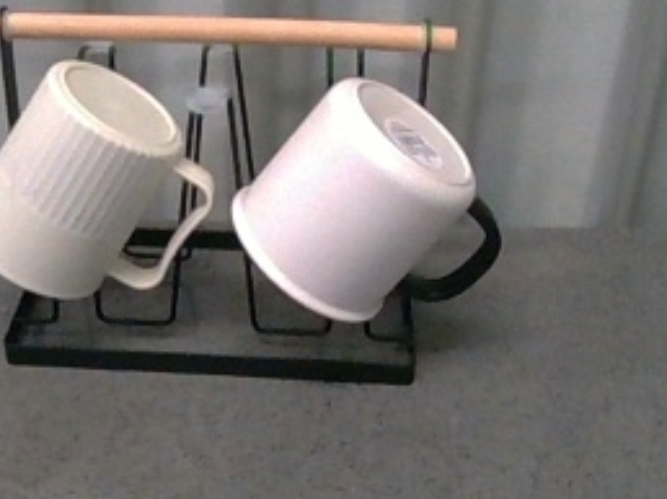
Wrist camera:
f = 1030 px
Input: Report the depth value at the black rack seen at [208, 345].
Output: 0.575 meters.
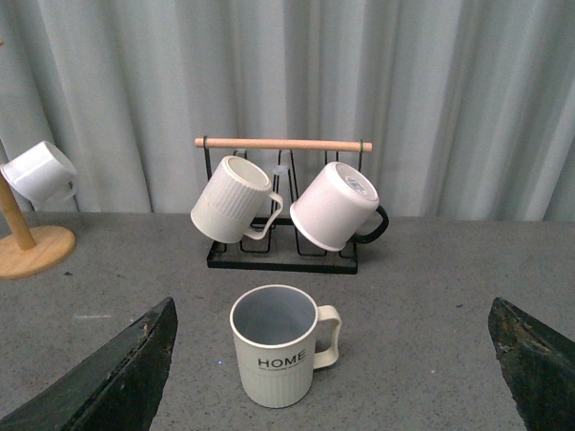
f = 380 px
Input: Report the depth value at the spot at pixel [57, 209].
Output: 0.735 meters.
